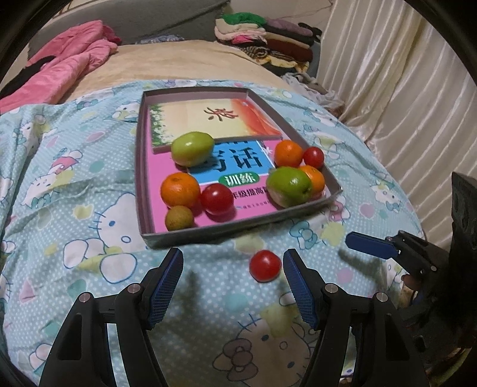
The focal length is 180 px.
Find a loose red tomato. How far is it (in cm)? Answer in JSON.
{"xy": [265, 265], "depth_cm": 15.3}
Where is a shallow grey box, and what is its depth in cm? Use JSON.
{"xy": [238, 221], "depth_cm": 15.1}
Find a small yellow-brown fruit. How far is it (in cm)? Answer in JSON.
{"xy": [179, 218], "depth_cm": 14.2}
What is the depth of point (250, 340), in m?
0.123
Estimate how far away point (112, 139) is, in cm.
21.3
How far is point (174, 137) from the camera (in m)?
0.229
